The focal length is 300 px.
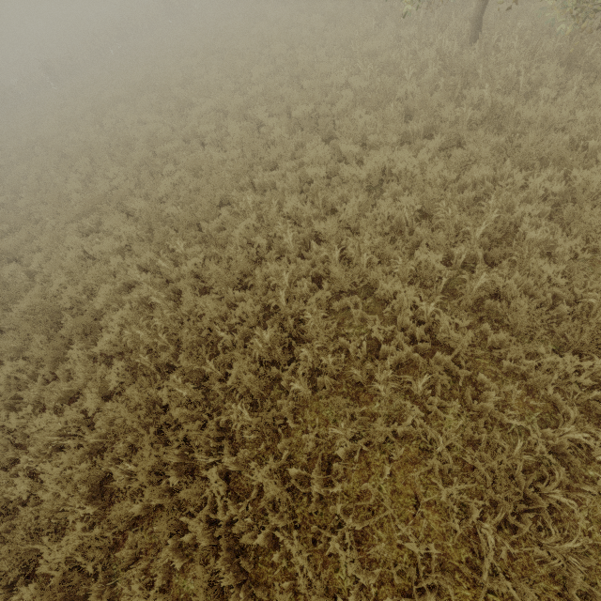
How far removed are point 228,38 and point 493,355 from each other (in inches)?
802

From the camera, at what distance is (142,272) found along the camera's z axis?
7305mm

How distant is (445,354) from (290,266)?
2.88 metres

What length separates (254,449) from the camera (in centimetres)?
436

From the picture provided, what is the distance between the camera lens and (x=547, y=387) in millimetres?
3477

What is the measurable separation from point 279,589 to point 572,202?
7110mm

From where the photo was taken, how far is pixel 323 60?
11.1 metres

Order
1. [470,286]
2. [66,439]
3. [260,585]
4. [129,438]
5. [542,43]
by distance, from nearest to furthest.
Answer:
[260,585] → [470,286] → [129,438] → [66,439] → [542,43]

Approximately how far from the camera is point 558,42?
682cm

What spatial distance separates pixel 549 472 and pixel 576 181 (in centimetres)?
431

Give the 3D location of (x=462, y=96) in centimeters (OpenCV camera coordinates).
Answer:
(391, -493, 725)

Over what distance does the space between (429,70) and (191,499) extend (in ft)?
34.4

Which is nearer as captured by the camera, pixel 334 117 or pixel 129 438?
pixel 129 438

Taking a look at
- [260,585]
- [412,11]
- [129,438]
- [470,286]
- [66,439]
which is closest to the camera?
[260,585]

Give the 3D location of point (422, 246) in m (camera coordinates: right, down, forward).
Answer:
(2.14, -0.95, 5.29)

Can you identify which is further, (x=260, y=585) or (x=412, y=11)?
(x=412, y=11)

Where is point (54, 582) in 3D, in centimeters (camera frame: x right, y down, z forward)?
(-295, 339, 361)

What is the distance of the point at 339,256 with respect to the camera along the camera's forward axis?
5379 mm

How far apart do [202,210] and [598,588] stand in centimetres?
860

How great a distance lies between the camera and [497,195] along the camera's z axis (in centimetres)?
487

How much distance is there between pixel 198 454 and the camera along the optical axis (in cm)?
437

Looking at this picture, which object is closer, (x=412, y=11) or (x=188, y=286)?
(x=188, y=286)

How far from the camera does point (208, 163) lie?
8430 millimetres
